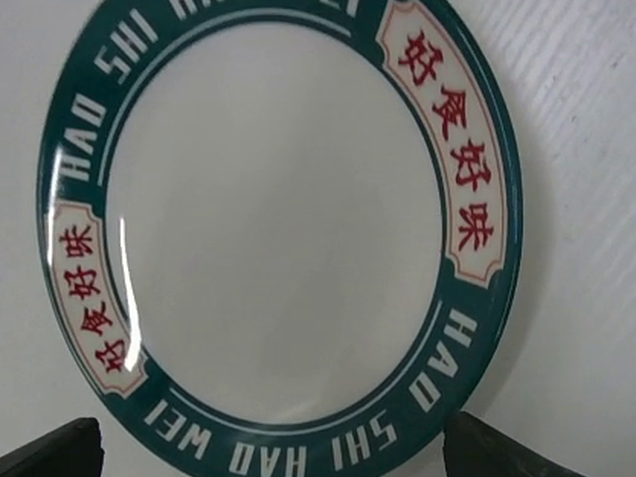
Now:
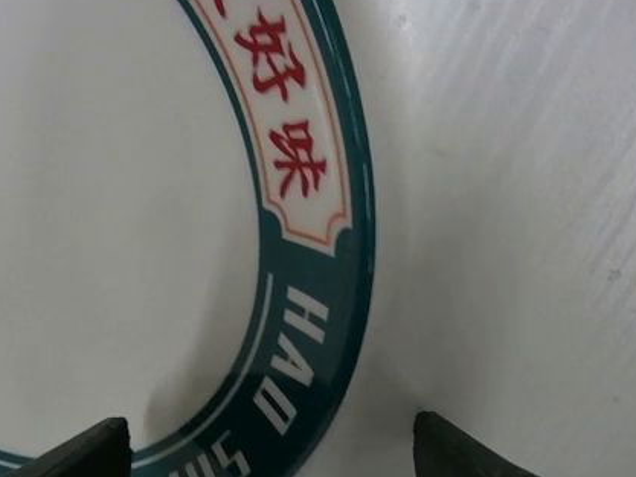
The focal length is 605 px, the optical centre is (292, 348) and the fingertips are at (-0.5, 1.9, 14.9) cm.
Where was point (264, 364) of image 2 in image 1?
[422, 363]
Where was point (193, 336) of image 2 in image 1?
[375, 338]
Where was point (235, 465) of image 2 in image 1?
[385, 434]
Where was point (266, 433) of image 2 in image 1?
[413, 411]
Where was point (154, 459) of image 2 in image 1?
[326, 427]
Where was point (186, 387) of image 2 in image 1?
[360, 375]
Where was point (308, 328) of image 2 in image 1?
[460, 337]
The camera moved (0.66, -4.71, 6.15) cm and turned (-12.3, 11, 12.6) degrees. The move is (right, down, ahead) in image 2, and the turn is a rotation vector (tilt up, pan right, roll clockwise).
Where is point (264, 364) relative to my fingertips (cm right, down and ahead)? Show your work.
Same point in image 1: (422, 363)
Lens distortion: small
Without the rotation = (422, 363) rotated by (12.3, -11, -12.6) degrees = (292, 217)
Disparity in y = 217 - 364 = -147 px
Pixels from centre = 217 - 348 = -131 px
Depth = (focal length * move down - pixels from centre * move ahead) / disparity = (605 * (-4.71) - (-131) * 6.15) / (-147) = (-2849.55 - (-805.65)) / (-147) = -2043.9 / (-147) = 13.9 cm
Right of the camera = (x - centre x) * depth / focal length = (264 - 292) * 13.9 / 605 = -0.6 cm
Down from the camera = (y - centre y) * depth / focal length = (364 - 348) * 13.9 / 605 = 0.4 cm
From the fingertips = (right, down, depth) - fingertips = (-0.6, 0.4, 13.9) - (-0.5, 1.9, 14.9) = (-0.1, -1.5, -1.0) cm
Between the fingers? maybe
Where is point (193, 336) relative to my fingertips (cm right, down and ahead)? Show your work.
Same point in image 1: (375, 338)
Lens distortion: small
Without the rotation = (375, 338) rotated by (12.3, -11, -12.6) degrees = (241, 201)
Disparity in y = 201 - 336 = -135 px
Pixels from centre = 201 - 348 = -147 px
Depth = (focal length * move down - pixels from centre * move ahead) / disparity = (605 * (-4.71) - (-147) * 6.15) / (-135) = (-2849.55 - (-904.05)) / (-135) = -1945.5 / (-135) = 14.4 cm
Right of the camera = (x - centre x) * depth / focal length = (193 - 292) * 14.4 / 605 = -2.4 cm
Down from the camera = (y - centre y) * depth / focal length = (336 - 348) * 14.4 / 605 = -0.3 cm
From the fingertips = (right, down, depth) - fingertips = (-2.4, -0.3, 14.4) - (-0.5, 1.9, 14.9) = (-1.9, -2.2, -0.5) cm
Between the fingers? no
